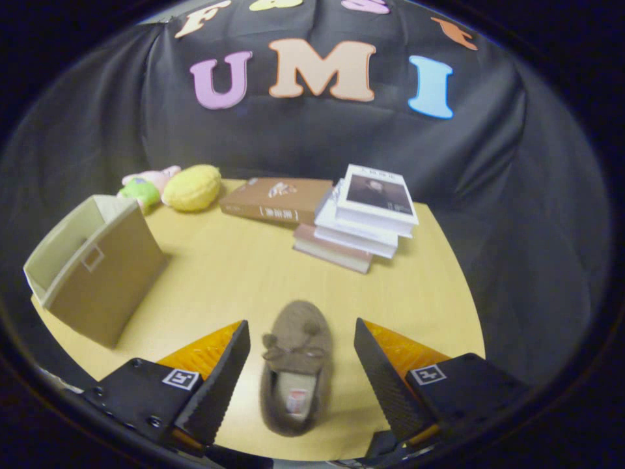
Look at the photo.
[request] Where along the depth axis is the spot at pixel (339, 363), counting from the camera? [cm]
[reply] approximately 25.2 cm
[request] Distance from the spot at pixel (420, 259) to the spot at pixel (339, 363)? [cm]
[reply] approximately 29.2 cm
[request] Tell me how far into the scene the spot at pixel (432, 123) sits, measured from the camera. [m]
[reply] approximately 0.552 m
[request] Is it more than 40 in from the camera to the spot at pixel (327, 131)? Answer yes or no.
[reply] no
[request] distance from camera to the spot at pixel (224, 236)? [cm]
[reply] approximately 45.6 cm
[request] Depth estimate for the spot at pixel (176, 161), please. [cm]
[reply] approximately 82.2 cm
